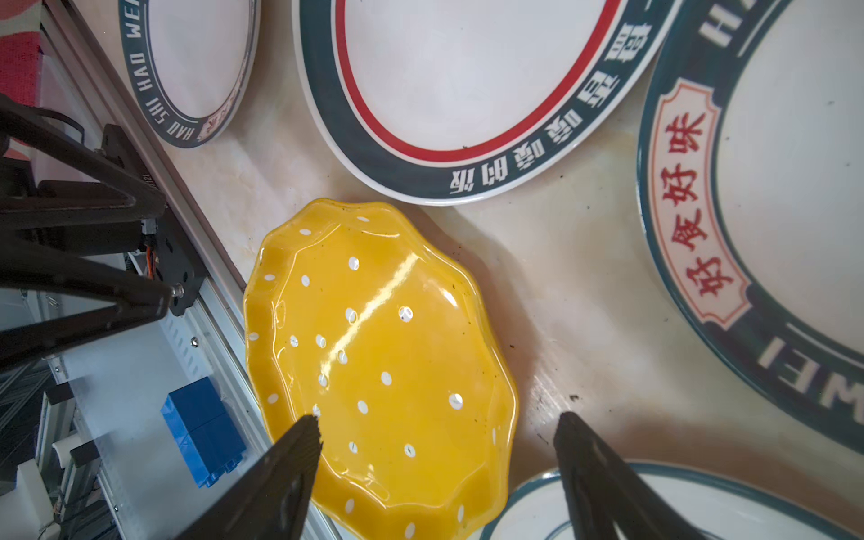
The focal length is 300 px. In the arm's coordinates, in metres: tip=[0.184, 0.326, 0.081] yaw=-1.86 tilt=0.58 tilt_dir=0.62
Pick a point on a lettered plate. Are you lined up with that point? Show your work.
Lettered plate: pixel (454, 94)
Going straight down, the gripper lands at: (490, 351)
Offset right in the image ~ -0.022 m
Offset up in the image ~ 0.117 m
Image right, in the arm's axes = (cos(yaw), sin(yaw)) = (cos(-1.86), sin(-1.86)) = (-0.285, -0.958)
Image up, in the arm's axes = (-sin(yaw), cos(yaw)) = (0.958, -0.285)
Move = offset right * image right + offset up * image up = -0.022 * (-0.285, -0.958) + 0.117 * (0.958, -0.285) = (0.118, -0.012) m
New position = tip + move = (0.184, 0.326) + (0.118, -0.012) = (0.302, 0.314) m
Length of the move = sqrt(0.118**2 + (-0.012)**2) = 0.119 m
Lined up (within 0.02 m)? 0.119 >= 0.02, so no
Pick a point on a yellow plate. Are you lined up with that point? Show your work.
Yellow plate: pixel (373, 351)
Going straight down, the gripper lands at: (490, 351)
Offset right in the image ~ -0.076 m
Offset up in the image ~ -0.016 m
Image right, in the arm's axes = (cos(yaw), sin(yaw)) = (cos(-1.86), sin(-1.86)) = (-0.285, -0.958)
Image up, in the arm's axes = (-sin(yaw), cos(yaw)) = (0.958, -0.285)
Move = offset right * image right + offset up * image up = -0.076 * (-0.285, -0.958) + (-0.016) * (0.958, -0.285) = (0.006, 0.077) m
New position = tip + move = (0.184, 0.326) + (0.006, 0.077) = (0.190, 0.403) m
Length of the move = sqrt(0.006**2 + 0.077**2) = 0.077 m
Lined up (within 0.02 m)? 0.077 >= 0.02, so no
